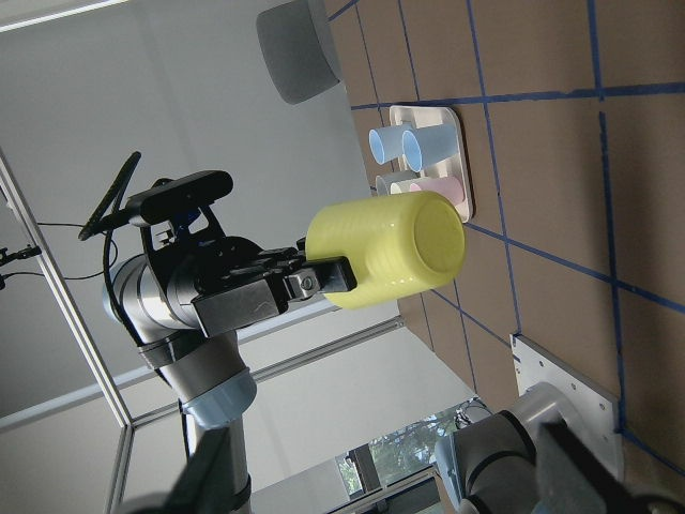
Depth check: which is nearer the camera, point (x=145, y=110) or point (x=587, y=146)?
Point (x=587, y=146)
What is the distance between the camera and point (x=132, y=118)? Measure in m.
2.09 m
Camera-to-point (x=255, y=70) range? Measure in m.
2.14 m
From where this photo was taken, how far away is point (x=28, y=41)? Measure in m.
1.93 m
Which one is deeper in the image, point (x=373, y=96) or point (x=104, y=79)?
Point (x=104, y=79)
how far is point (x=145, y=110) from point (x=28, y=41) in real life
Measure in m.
0.49 m
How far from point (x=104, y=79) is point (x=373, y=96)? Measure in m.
1.36 m
